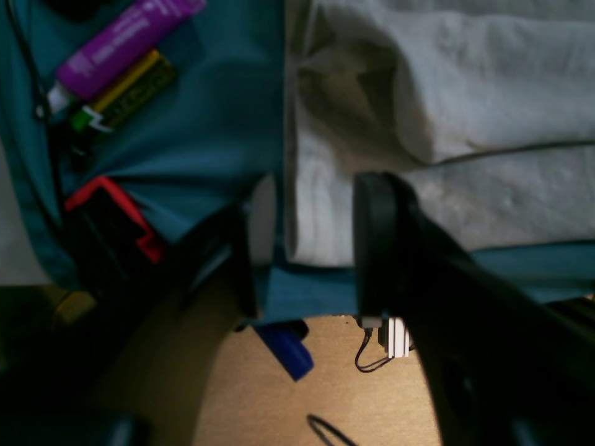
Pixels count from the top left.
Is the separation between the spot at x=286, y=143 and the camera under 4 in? No
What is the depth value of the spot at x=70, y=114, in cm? The camera is 15.4 cm from the spot at x=70, y=114.
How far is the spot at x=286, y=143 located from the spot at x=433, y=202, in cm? About 7.9 cm apart.
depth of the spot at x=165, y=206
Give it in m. Its depth is about 0.167 m.
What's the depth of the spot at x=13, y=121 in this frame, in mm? 157 mm.
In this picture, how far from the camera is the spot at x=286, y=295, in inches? I'd estimate 6.1 in.
